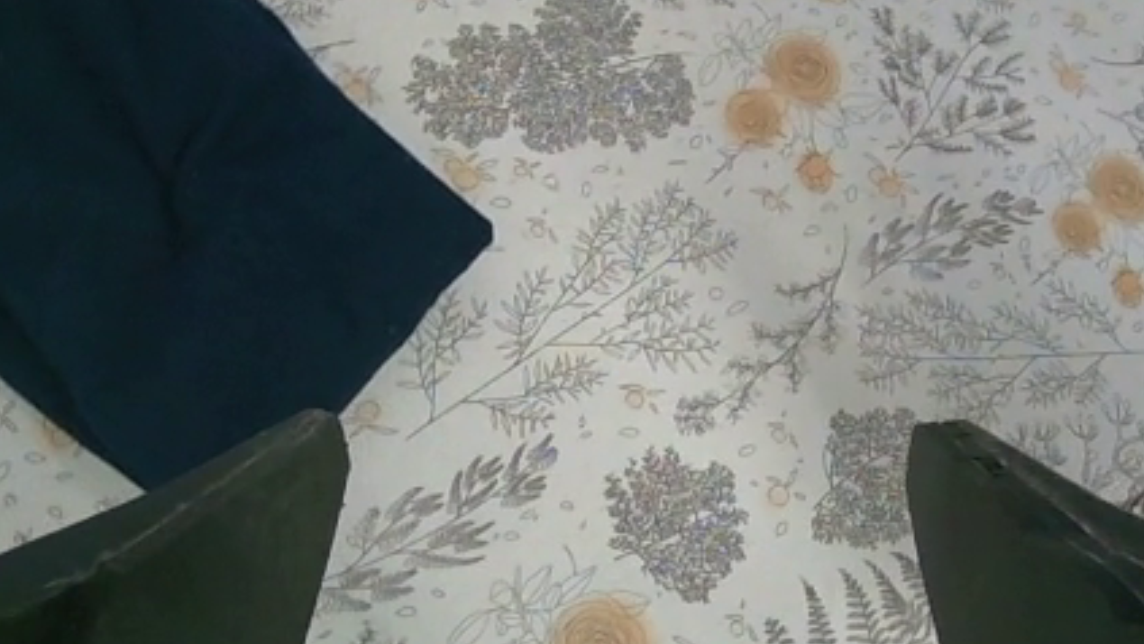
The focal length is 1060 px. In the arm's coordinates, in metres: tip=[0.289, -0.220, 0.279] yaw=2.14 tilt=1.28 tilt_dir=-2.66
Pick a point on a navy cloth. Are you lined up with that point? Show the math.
Navy cloth: pixel (85, 158)
Spot straight below the gripper: (421, 621)
Gap right in the image: about -0.136 m
Gap up in the image: about 0.153 m
Image right, in the arm's axes = (cos(yaw), sin(yaw)) = (cos(2.14), sin(2.14)) = (-0.539, 0.842)
Image up, in the arm's axes = (-sin(yaw), cos(yaw)) = (-0.842, -0.539)
Move = gap right * image right + gap up * image up = -0.136 * (-0.539, 0.842) + 0.153 * (-0.842, -0.539) = (-0.056, -0.197) m
Goal = tip + move = (0.289, -0.220) + (-0.056, -0.197) = (0.233, -0.417) m
Distance to move = sqrt((-0.056)^2 + (-0.197)^2) = 0.205 m
Lined up (within 0.02 m)? 0.205 >= 0.02, so no
